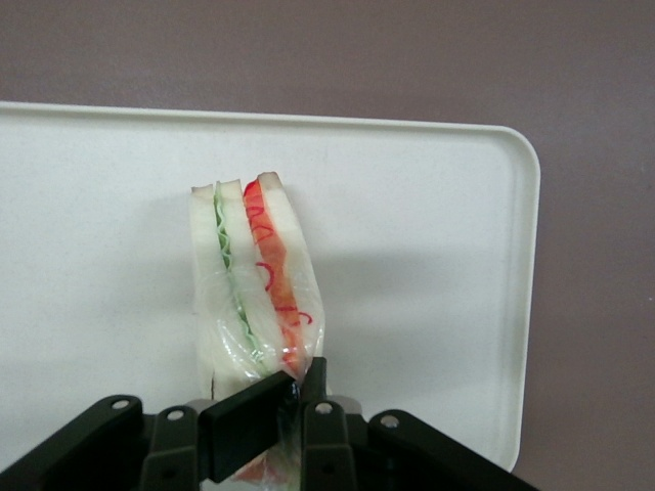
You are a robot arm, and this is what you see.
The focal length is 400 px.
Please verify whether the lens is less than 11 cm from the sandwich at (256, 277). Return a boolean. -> False
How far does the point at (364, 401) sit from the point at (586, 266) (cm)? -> roughly 19.4 cm
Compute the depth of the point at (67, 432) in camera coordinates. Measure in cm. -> Roughly 9.8 cm.
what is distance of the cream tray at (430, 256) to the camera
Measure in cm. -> It's 26.7 cm away.
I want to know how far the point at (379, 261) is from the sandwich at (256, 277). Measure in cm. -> Just about 11.7 cm.
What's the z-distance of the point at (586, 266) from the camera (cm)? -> The camera is 29.7 cm from the point at (586, 266).
